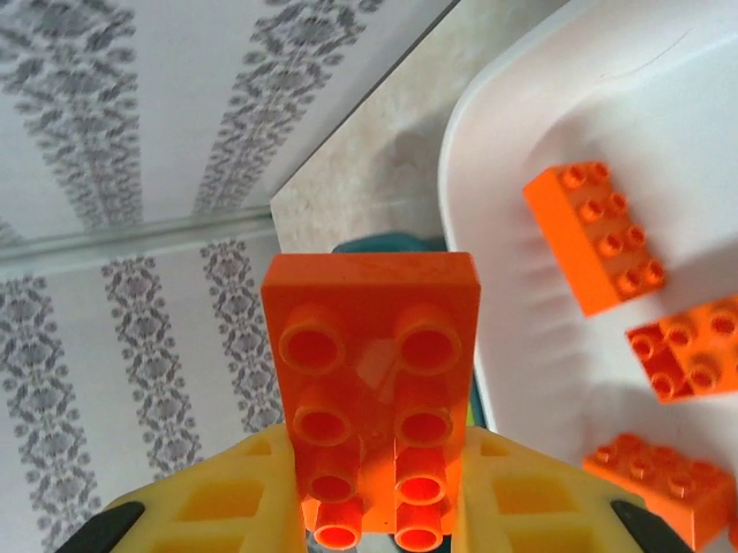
(1) Using the usual image convention with the origin at the top-left corner, which has a smaller row index: the orange-red lego at (685, 350) or the orange lego at (601, 248)?
Solution: the orange lego
(2) Reading the photo as a north-up map, which of the orange-red lego at (685, 350) or the orange lego at (601, 248) would you reach first when walking in from its northern edge?
Solution: the orange lego
(3) If a grasp were aimed at the exact centre of this view, on which side of the orange-red lego at (685, 350) would the gripper close, left or right?
Solution: left
